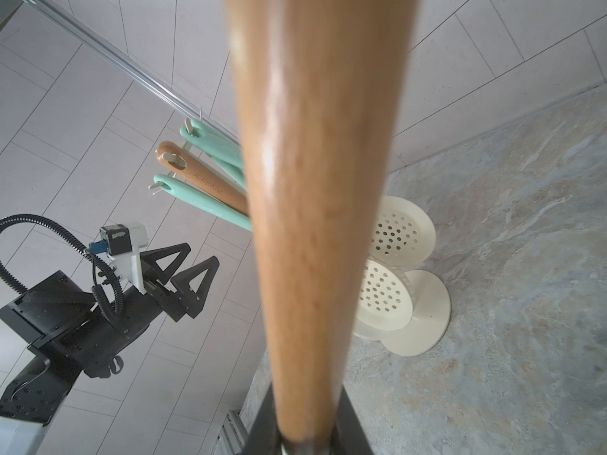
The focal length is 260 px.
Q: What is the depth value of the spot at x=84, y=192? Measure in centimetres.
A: 69.9 cm
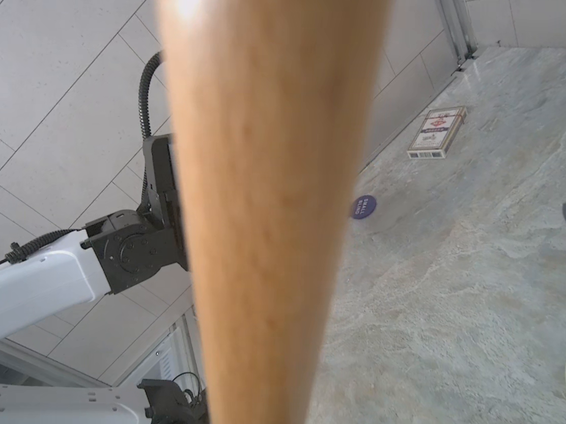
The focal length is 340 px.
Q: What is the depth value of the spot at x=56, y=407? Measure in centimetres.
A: 33.0 cm
